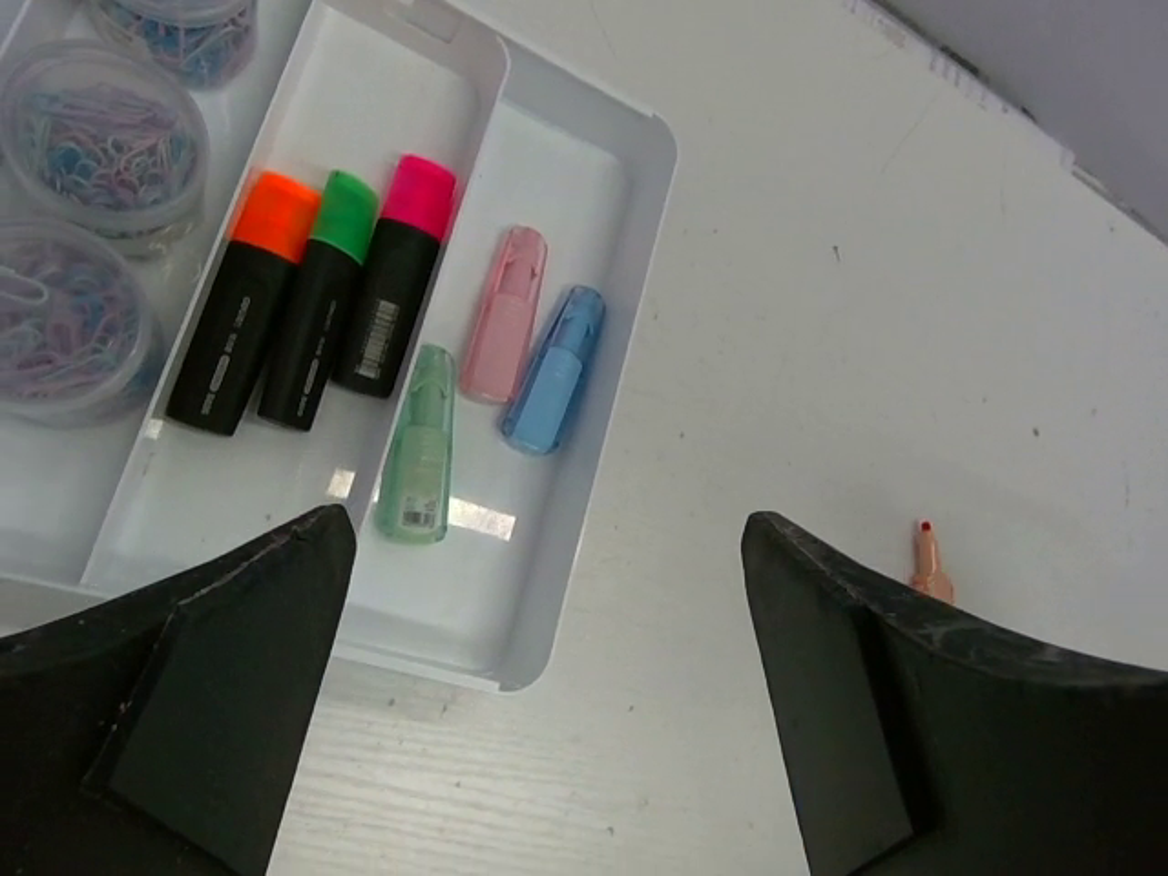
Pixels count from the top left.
Query: Tell me how long the green-capped highlighter is, end to end. Answer in a sentence.
Result: I'd guess 9 cm.
Query: Give me the width of the green cap at pixel column 347, row 218, please. Answer in a sentence.
Result: I'd say 2 cm.
Query: Quick one: is the pink marker at pixel column 500, row 342 under 4.1 cm wide?
Result: Yes.
Query: Of the green-capped highlighter and the orange marker at pixel column 935, row 579, which is a longer way from the camera? Answer in a sentence.
Result: My answer is the orange marker.
